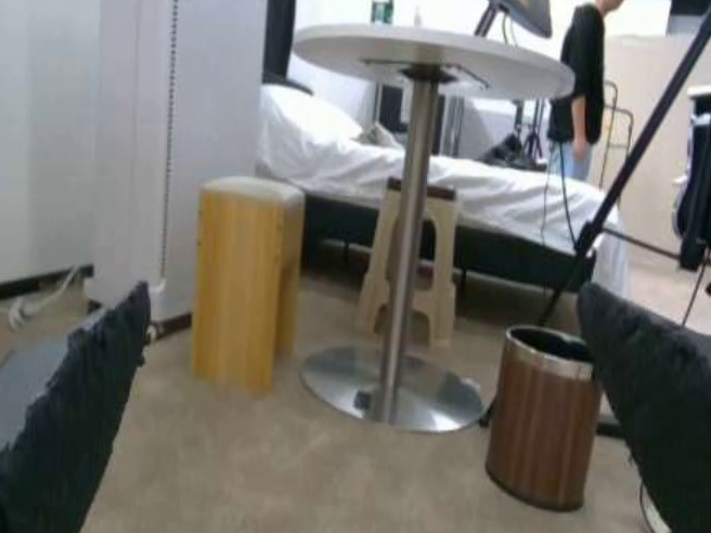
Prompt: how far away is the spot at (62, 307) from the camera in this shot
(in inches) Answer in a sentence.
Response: The spot at (62, 307) sits 68.5 in from the camera.

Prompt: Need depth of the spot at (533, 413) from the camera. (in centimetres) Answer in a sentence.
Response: From the lens, the spot at (533, 413) is about 113.1 cm away.

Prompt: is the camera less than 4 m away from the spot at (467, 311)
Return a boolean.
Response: True

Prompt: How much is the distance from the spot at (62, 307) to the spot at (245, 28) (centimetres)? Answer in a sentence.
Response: A string stretched from the spot at (62, 307) to the spot at (245, 28) would measure 95.0 cm.

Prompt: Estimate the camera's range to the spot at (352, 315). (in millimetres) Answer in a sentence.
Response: Seen from the camera, the spot at (352, 315) lies at a depth of 2274 mm.

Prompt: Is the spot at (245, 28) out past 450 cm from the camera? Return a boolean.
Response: False

